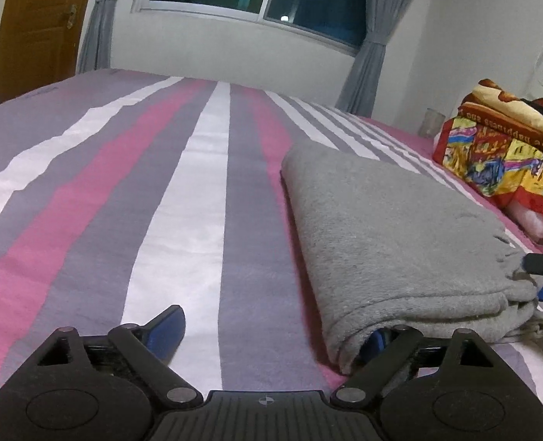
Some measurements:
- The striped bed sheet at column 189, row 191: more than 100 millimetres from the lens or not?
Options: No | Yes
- Yes
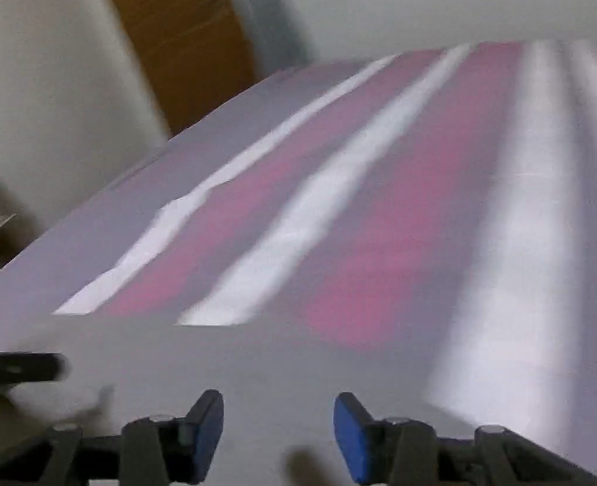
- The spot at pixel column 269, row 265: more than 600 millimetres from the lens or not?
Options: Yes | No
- No
